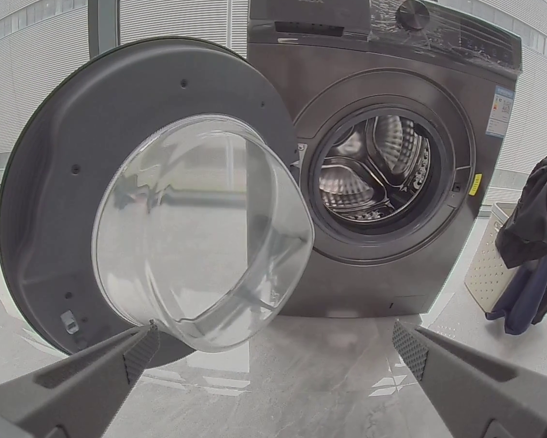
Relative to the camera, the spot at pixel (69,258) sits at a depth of 0.187m.
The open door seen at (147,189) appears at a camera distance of 0.227m.
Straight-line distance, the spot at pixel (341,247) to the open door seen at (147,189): 0.487m.
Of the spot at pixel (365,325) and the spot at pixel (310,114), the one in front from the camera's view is the spot at pixel (310,114).
